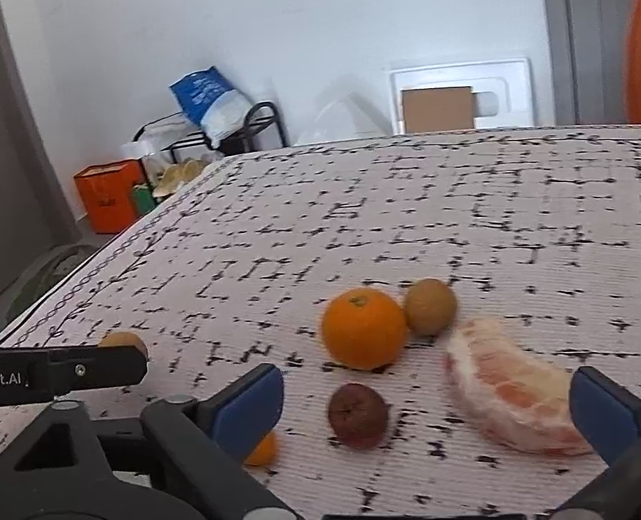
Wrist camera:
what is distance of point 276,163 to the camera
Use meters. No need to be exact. 0.53
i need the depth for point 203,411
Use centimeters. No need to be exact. 10
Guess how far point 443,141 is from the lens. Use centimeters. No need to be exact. 46
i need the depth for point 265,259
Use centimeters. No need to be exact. 35
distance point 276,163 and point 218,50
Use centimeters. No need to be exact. 164
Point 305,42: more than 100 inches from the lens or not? No
